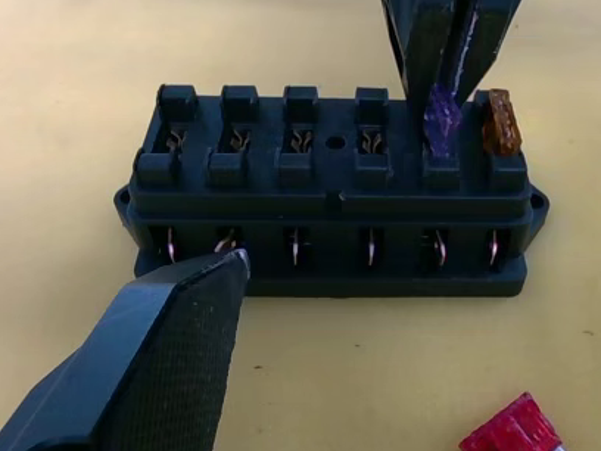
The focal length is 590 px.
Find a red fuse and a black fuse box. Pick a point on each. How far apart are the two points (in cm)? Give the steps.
Red fuse: pixel (517, 438), depth ≈ 12.3 cm
Black fuse box: pixel (327, 187), depth ≈ 13.5 cm
Gap across the image ≈ 6.8 cm
Depth gap = 13.5 - 12.3 = 1.2 cm
Distance = √(gap across the image² + depth gap²) = √(6.8² + 1.2²) = 6.9 cm
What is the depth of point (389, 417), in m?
0.129
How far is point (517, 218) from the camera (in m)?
0.136
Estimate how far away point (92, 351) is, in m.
0.064
